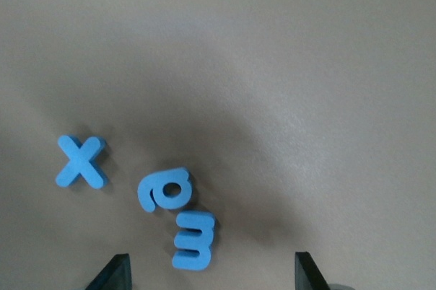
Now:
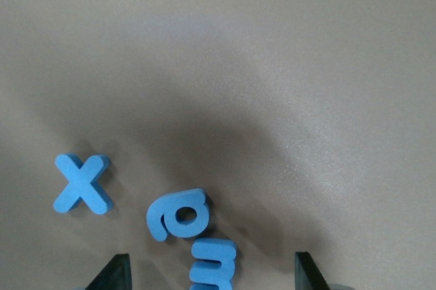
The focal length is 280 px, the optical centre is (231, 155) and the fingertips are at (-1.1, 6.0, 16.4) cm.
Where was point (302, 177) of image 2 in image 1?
[272, 159]
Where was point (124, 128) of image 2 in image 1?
[119, 114]
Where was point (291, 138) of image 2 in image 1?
[263, 125]
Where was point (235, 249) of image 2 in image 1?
[214, 220]
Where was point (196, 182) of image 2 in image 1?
[181, 162]
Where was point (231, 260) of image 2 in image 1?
[210, 229]
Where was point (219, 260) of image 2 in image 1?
[199, 229]
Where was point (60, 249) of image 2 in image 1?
[61, 220]
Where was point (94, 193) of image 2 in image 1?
[92, 170]
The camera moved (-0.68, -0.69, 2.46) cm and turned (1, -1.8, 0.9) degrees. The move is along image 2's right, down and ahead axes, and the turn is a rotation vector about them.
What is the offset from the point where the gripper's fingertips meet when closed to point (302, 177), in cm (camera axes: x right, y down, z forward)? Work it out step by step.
Same point in image 1: (272, 159)
Lens distortion: small
With the camera's turn undone = (272, 159) rotated by (-1, 1.8, -0.9) degrees = (281, 163)
Disparity in x = 281 − 302 = -21 px
Pixels from centre = 281 − 231 = 50 px
Depth = (focal length × move right − pixels from centre × move ahead) ÷ disparity = (280 × (-0.68) − 50 × 2.46) ÷ (-21) = (-190.4 − 123) ÷ (-21) = -313.4 ÷ (-21) = 14.9 cm
Right of the camera = (x − centre x) × depth ÷ focal length = (302 − 231) × 14.9 ÷ 280 = 3.8 cm
Down from the camera = (y − centre y) × depth ÷ focal length = (177 − 155) × 14.9 ÷ 280 = 1.2 cm
From the fingertips = (right, down, depth) − fingertips = (3.8, 1.2, 14.9) − (-1.1, 6.0, 16.4) = (4.9, -4.8, -1.5) cm
Between the fingers? no
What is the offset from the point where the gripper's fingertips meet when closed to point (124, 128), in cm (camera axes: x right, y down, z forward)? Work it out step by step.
Same point in image 1: (119, 114)
Lens distortion: small
With the camera's turn undone = (119, 114) rotated by (-1, 1.8, -0.9) degrees = (129, 121)
Disparity in y = 121 − 128 = -7 px, too small to triangulate
Estimated depth ≈ 14.8 cm
Right of the camera = (x − centre x) × depth ÷ focal length = (124 − 231) × 14.8 ÷ 280 = -5.7 cm
Down from the camera = (y − centre y) × depth ÷ focal length = (128 − 155) × 14.8 ÷ 280 = -1.4 cm
From the fingertips = (right, down, depth) − fingertips = (-5.7, -1.4, 14.8) − (-1.1, 6.0, 16.4) = (-4.6, -7.4, -1.6) cm
Between the fingers? no
